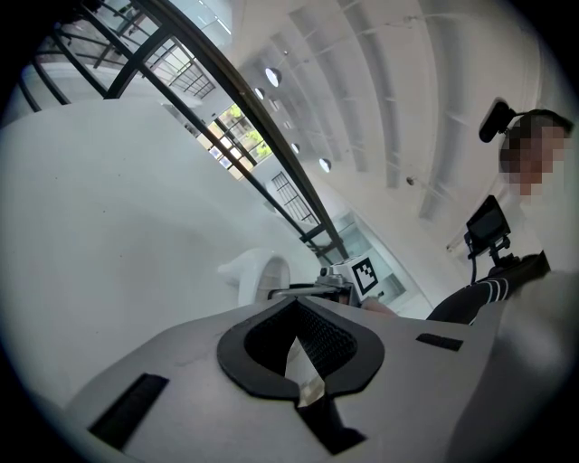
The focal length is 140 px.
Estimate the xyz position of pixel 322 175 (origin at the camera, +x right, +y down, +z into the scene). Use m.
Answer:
(1.376, -2.621, 6.151)

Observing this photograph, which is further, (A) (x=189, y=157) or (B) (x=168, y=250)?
(A) (x=189, y=157)

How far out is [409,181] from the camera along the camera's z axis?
2.351 m

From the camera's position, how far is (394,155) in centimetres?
323.2

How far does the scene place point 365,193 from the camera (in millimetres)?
4829

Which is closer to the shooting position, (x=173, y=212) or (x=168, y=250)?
(x=168, y=250)

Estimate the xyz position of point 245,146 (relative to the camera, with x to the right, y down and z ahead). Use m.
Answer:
(-2.383, -4.245, 5.973)

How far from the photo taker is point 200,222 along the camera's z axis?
0.223 m

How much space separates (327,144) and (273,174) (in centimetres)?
311.2

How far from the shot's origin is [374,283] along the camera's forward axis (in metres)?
0.217

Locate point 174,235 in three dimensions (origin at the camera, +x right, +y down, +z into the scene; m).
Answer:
(-0.170, 0.007, 0.159)

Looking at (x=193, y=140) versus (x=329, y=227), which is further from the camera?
(x=329, y=227)

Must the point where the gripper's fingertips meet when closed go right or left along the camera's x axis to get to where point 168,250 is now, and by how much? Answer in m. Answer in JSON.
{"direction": "left", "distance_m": 0.169}

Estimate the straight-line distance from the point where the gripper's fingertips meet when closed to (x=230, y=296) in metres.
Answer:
0.142

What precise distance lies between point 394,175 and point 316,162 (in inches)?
156.29

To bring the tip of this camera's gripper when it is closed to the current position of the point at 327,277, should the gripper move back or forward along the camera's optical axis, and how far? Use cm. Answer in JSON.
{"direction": "forward", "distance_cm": 14.3}

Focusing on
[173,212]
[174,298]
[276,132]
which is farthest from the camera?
[276,132]

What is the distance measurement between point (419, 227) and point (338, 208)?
10.160 ft

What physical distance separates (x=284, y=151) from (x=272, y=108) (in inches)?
275.07

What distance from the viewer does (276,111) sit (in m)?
5.162

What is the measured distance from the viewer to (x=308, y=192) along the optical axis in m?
0.858

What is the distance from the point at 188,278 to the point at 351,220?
6.004 metres

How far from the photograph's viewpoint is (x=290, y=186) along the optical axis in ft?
21.809

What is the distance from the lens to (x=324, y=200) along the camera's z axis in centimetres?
593.6

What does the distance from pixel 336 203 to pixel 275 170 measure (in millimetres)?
3680

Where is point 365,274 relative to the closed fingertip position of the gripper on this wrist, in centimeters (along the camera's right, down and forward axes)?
(11.6, 2.2, 10.6)

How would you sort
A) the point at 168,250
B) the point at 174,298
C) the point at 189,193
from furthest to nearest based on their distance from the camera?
the point at 189,193 → the point at 168,250 → the point at 174,298
